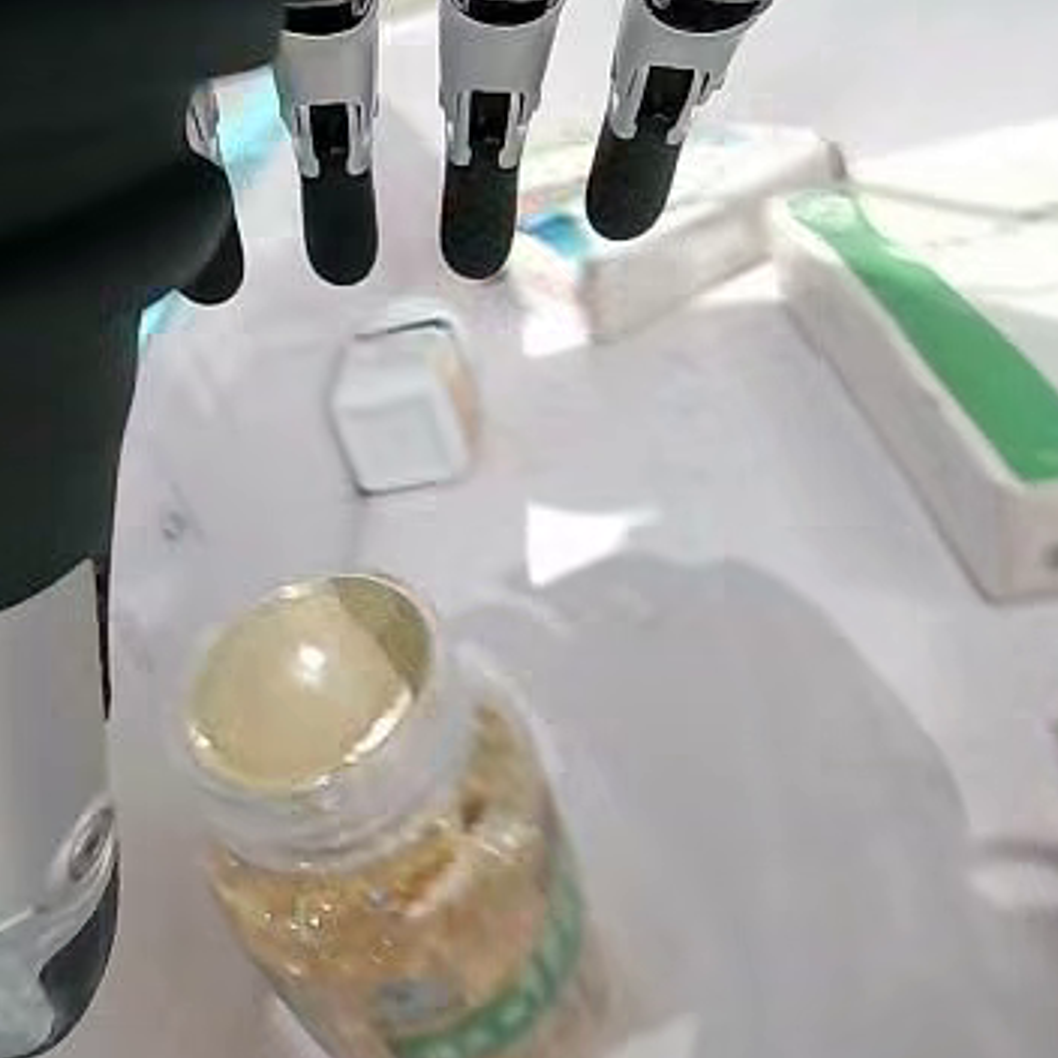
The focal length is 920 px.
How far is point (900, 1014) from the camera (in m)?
0.17
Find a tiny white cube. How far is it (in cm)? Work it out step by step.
Position in the image: (398, 404)
Endpoints: (328, 409), (474, 387)
Apparent size = √((474 - 328)² + (409 - 387)²) = 148 px
Real size ≈ 5.4 cm
Distance from the camera = focal length × real size / apparent size = 920 × 5.4 / 148 = 33.6 cm
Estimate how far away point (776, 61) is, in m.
0.38
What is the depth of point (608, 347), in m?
0.36
